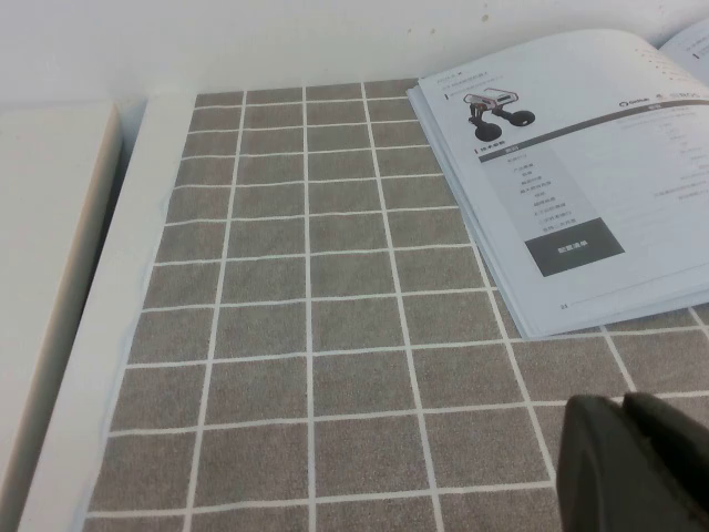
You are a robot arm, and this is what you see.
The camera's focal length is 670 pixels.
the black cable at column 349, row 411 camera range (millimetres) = Not visible
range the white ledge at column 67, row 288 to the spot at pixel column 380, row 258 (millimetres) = 185
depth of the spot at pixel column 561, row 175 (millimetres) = 413
